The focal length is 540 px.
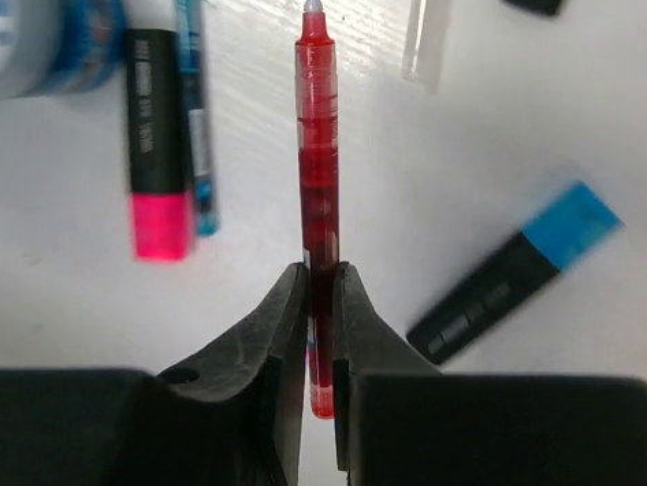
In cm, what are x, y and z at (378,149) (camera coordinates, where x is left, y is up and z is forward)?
(-2.4, 4.1, 23.6)

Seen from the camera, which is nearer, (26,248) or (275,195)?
(275,195)

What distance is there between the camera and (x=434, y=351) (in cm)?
24.7

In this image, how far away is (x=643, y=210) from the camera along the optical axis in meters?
0.224

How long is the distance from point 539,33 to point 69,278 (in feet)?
0.835

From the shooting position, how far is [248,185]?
0.824 feet

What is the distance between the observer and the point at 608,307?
0.786 feet

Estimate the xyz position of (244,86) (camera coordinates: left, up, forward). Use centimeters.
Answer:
(3.5, 7.0, 23.7)

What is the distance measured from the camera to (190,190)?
0.253 metres

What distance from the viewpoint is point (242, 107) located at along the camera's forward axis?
0.788 ft

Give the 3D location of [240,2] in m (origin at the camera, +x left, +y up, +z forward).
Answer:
(0.036, 0.104, 0.226)

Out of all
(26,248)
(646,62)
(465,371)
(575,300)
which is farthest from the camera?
(26,248)

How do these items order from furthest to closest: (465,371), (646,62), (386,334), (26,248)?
(26,248) > (465,371) > (646,62) > (386,334)

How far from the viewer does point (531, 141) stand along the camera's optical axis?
0.732ft

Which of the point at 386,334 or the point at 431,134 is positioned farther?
the point at 431,134

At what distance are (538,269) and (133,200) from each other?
182mm

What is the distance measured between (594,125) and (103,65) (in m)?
0.211

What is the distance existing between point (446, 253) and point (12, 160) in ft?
0.713

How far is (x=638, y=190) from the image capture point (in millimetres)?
222

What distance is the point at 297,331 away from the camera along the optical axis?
103 millimetres

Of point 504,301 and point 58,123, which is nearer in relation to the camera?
point 504,301

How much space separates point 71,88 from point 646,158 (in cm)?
24.5

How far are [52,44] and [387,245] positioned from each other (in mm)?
158
